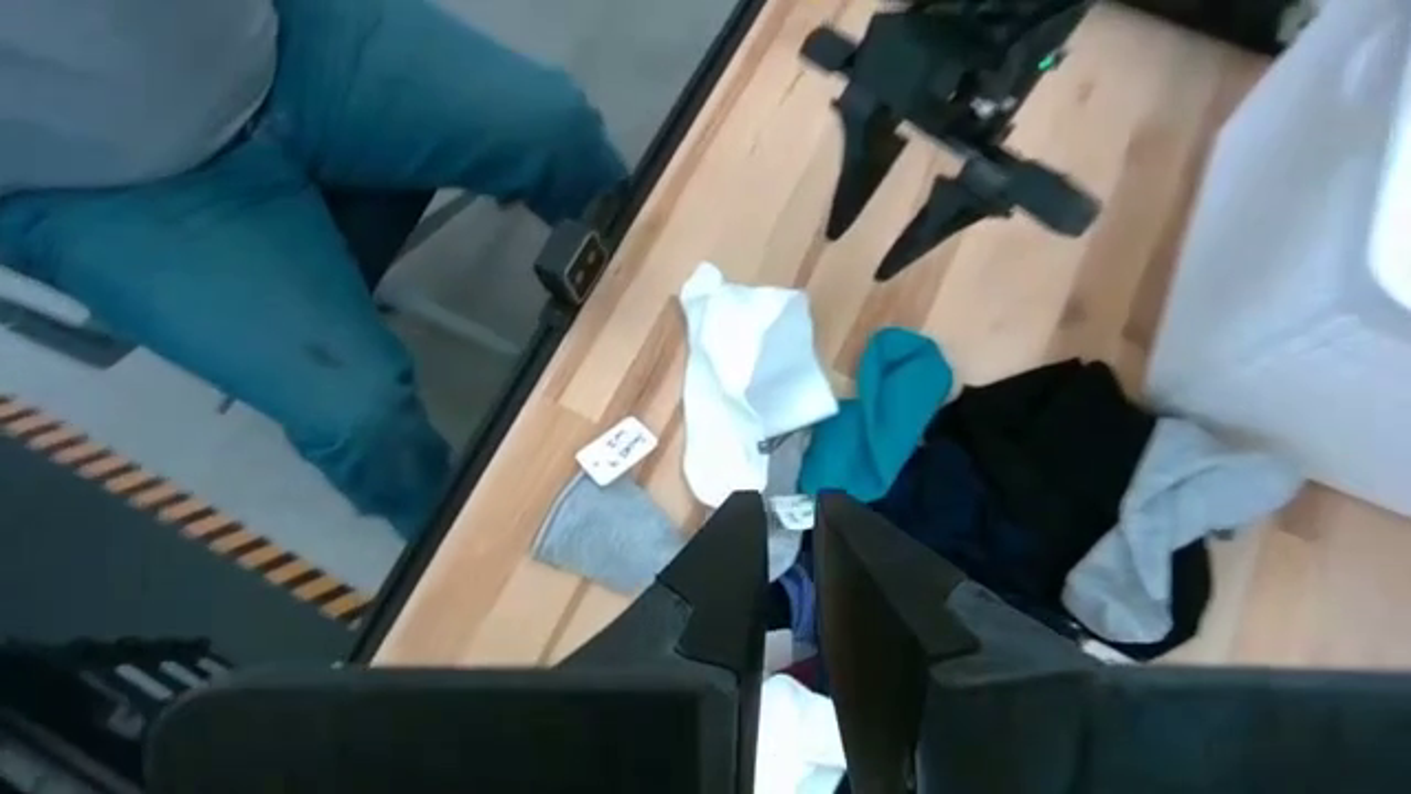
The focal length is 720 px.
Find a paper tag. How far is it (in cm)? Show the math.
Position in the image: (625, 444)
Edges: (588, 472), (646, 428)
Size in the image = √((646 - 588)² + (472 - 428)²) = 73 px
Physical size ≈ 5.0 cm
Depth = focal length × physical size / size in the image = 720 × 5.0 / 73 = 49.3 cm
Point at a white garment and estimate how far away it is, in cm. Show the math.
Position in the image: (757, 393)
Edges: (684, 385), (827, 381)
Size in the image = √((827 - 684)² + (385 - 381)²) = 143 px
Physical size ≈ 9.9 cm
Depth = focal length × physical size / size in the image = 720 × 9.9 / 143 = 49.8 cm
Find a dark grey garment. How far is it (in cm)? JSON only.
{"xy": [135, 76], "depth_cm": 64.7}
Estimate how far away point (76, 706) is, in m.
0.46
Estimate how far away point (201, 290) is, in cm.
74.5
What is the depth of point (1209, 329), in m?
0.42
